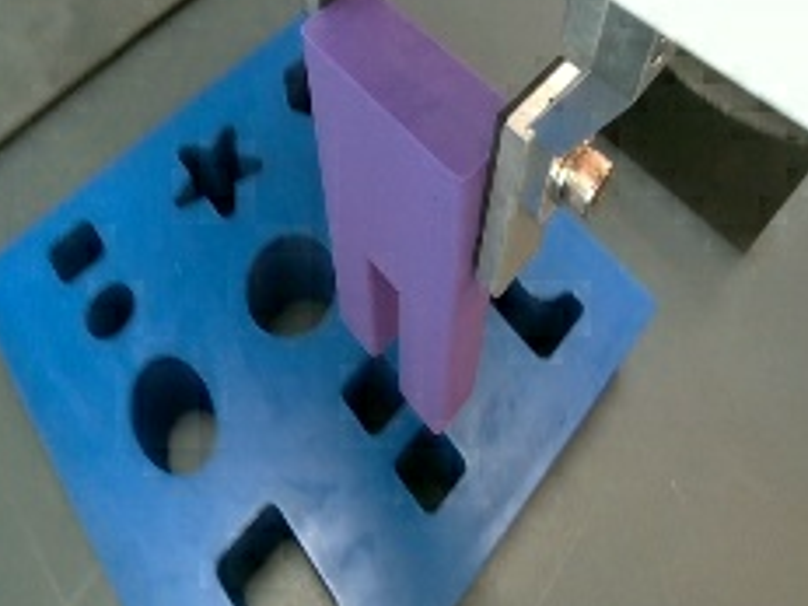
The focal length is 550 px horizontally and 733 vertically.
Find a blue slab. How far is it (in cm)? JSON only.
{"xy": [393, 569], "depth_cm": 20.7}
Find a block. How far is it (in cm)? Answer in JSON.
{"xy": [407, 131], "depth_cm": 12.7}
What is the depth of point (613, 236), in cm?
32.6
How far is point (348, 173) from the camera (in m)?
0.161
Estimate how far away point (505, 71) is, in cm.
37.7
